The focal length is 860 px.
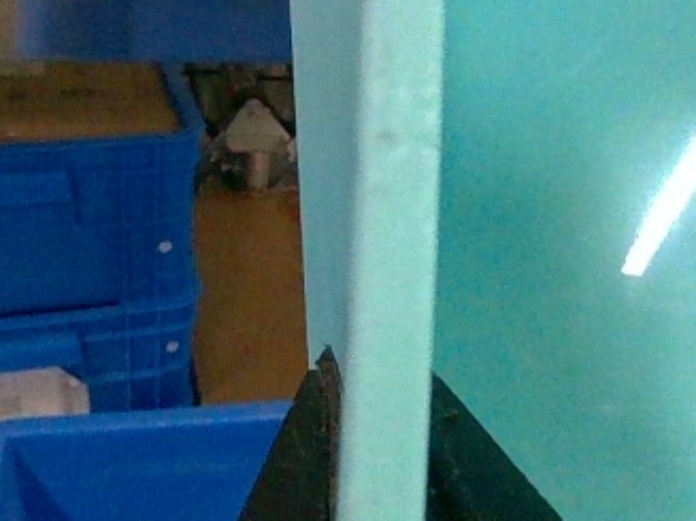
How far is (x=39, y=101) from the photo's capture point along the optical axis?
702mm

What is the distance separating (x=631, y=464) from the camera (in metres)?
0.157

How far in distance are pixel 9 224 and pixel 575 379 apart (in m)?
0.589

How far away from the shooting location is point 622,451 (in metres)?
0.156

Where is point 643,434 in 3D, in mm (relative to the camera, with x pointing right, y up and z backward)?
(52, -31, -158)

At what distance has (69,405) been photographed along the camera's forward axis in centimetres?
76.2

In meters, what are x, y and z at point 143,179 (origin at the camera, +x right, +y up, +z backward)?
(-0.163, 0.065, -0.679)

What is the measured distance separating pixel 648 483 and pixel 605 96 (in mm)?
69

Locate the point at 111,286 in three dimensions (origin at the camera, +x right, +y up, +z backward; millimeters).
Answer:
(-198, -21, -719)

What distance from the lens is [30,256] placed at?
680 mm

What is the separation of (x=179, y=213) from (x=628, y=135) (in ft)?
1.908

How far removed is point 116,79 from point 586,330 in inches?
26.67

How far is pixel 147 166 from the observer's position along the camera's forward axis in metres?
0.675

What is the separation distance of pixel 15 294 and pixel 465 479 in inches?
26.52

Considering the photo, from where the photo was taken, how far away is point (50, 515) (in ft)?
1.990

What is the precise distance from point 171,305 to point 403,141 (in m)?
0.698

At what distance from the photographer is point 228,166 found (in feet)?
3.871

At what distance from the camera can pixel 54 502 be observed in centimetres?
60.2

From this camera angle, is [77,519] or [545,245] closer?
[545,245]

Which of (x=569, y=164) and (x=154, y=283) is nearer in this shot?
(x=569, y=164)
